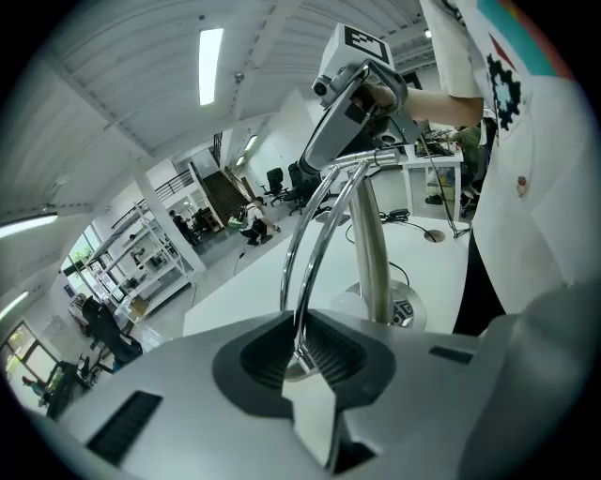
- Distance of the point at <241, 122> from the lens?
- 2.75 m.
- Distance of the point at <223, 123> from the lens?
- 2.51 m.
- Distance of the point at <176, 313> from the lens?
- 1.85 m.
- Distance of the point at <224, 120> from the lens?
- 2.49 m.
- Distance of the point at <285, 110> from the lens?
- 2.98 m.
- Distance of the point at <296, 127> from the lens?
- 3.18 m.
